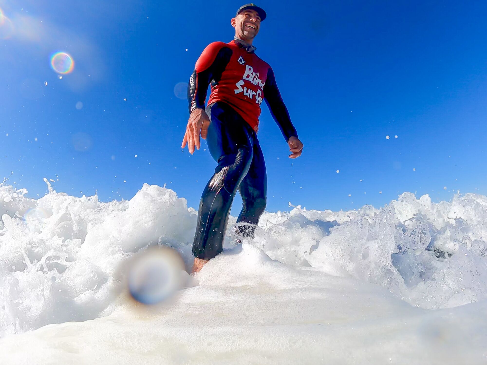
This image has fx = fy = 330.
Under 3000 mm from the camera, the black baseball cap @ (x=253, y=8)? yep
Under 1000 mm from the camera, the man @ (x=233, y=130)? nope
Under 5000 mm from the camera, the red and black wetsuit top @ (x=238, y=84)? yep
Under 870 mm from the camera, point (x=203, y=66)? nope
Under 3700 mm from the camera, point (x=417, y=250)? yep
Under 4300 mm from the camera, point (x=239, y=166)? yep
